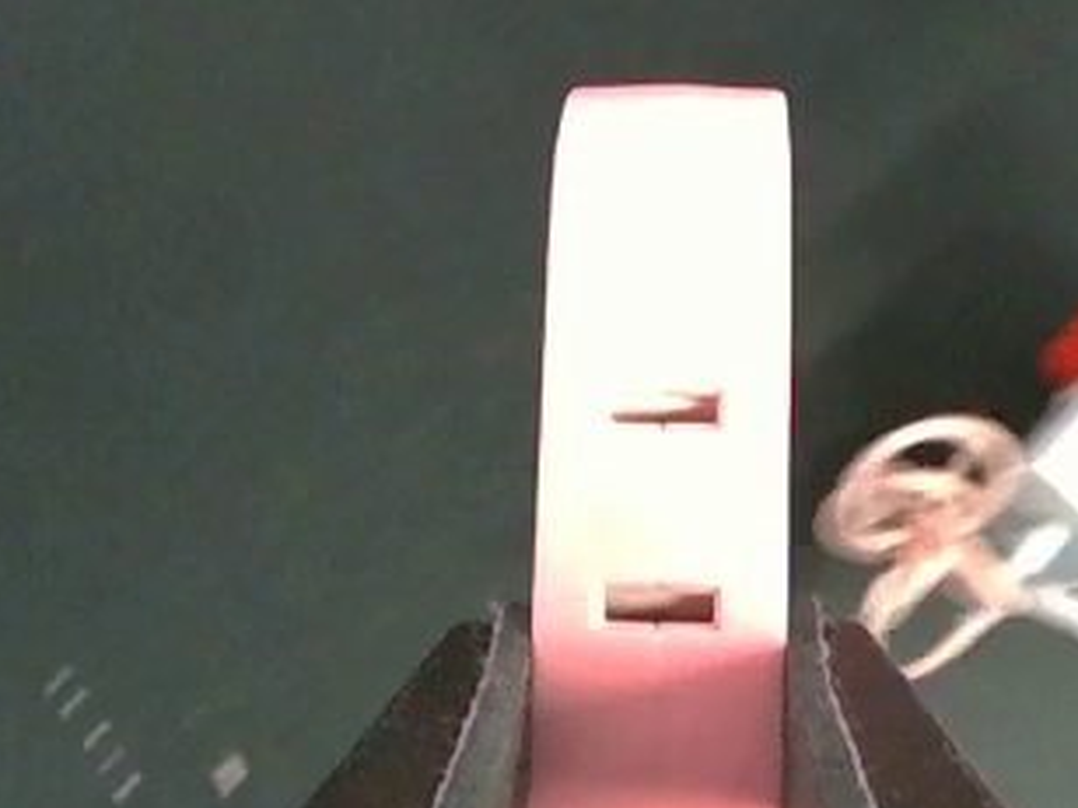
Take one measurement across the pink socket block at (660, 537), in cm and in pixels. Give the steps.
Real size ≈ 1.6 cm
Edges: (538, 536), (786, 540)
Apparent size = sqrt((786 - 538)^2 + (540 - 536)^2) = 248 px
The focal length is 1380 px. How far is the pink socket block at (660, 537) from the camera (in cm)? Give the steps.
Depth = focal length * real size / apparent size = 1380 * 1.6 / 248 = 8.9 cm
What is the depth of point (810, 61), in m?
0.38
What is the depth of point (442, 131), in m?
0.35
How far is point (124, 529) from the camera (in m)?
0.30
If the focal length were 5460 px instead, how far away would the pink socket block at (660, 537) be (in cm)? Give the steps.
Depth = focal length * real size / apparent size = 5460 * 1.6 / 248 = 35.2 cm
